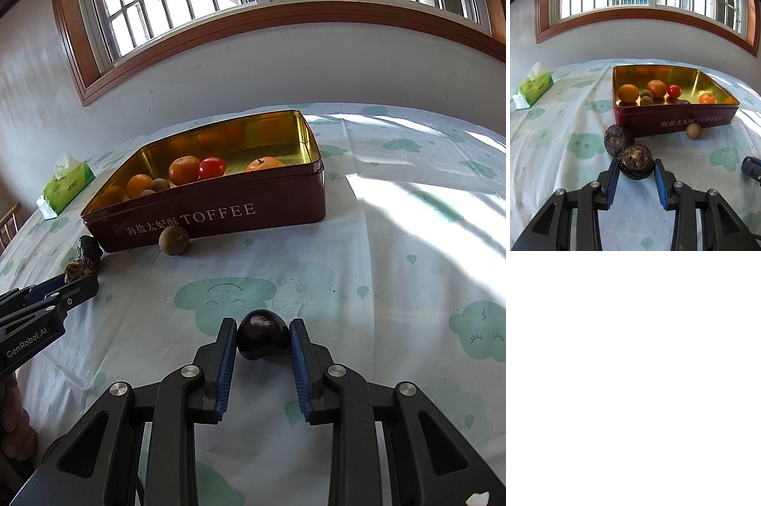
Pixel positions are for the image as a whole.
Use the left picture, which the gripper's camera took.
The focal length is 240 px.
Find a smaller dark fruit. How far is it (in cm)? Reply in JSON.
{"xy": [263, 334], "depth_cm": 11.1}
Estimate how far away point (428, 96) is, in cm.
39.4
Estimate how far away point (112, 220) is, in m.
0.185
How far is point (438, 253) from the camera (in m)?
0.141
